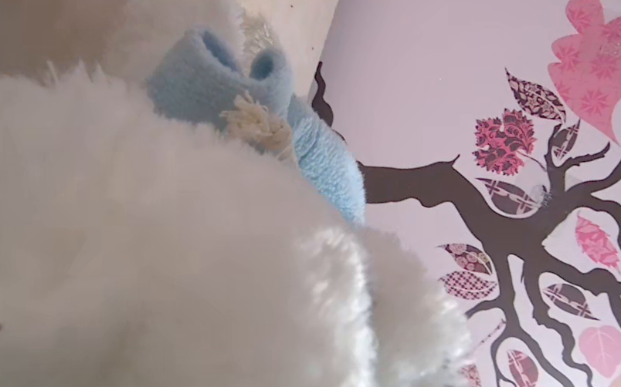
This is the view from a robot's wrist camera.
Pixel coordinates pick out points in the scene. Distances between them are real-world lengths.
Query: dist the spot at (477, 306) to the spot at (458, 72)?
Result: 0.313 m
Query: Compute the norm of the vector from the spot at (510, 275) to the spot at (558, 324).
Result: 0.087 m
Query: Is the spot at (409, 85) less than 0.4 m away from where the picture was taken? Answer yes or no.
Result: no
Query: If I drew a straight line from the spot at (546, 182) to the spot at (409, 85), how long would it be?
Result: 0.222 m
